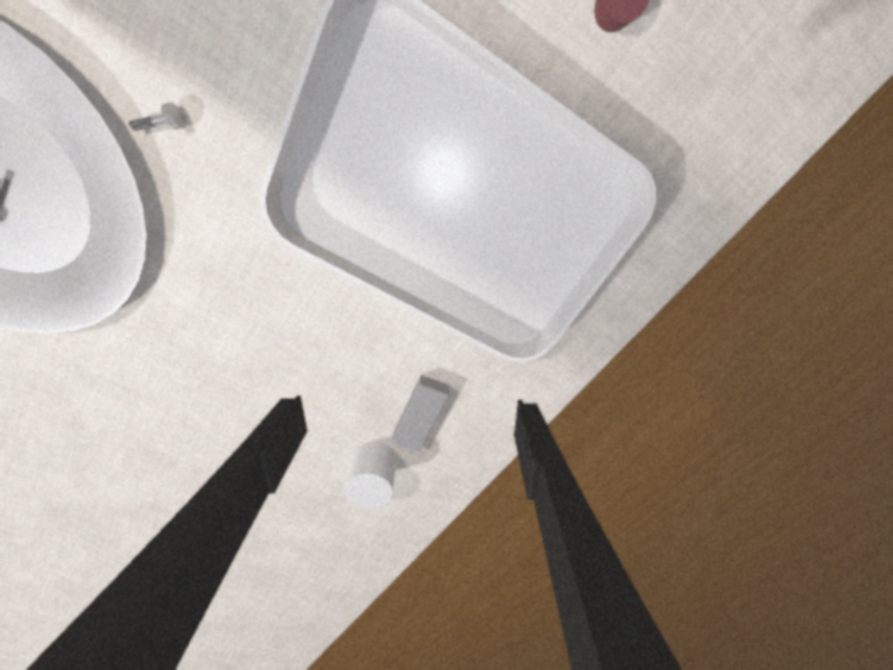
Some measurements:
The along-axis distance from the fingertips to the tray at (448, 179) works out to 26.9 cm.
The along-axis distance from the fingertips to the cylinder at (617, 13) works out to 25.5 cm.
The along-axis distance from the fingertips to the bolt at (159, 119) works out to 25.0 cm.
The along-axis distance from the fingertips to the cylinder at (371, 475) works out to 21.3 cm.
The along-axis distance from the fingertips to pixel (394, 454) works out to 26.0 cm.
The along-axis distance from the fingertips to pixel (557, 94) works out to 27.6 cm.
